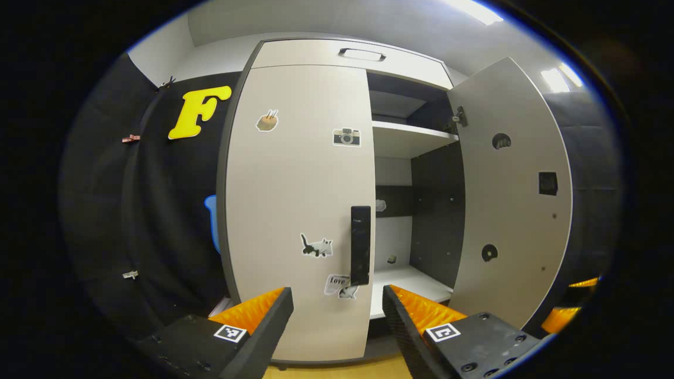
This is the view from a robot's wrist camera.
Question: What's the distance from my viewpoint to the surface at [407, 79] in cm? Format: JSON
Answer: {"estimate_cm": 37.0}

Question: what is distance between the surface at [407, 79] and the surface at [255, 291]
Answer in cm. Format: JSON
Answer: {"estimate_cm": 62.1}

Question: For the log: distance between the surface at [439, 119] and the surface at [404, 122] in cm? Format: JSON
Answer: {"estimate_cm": 22.6}

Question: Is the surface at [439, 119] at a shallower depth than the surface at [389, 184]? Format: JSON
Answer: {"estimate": true}

